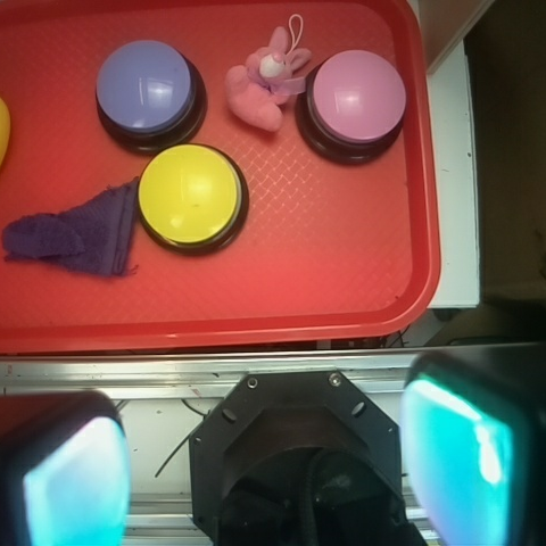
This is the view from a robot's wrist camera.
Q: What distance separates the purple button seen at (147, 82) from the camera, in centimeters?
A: 25.9
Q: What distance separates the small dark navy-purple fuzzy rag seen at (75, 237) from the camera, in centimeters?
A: 27.3
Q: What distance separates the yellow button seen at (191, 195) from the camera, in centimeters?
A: 25.9
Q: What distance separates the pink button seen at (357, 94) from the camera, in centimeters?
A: 26.6
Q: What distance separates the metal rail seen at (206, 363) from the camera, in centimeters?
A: 27.6
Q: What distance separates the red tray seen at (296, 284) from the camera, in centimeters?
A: 29.4
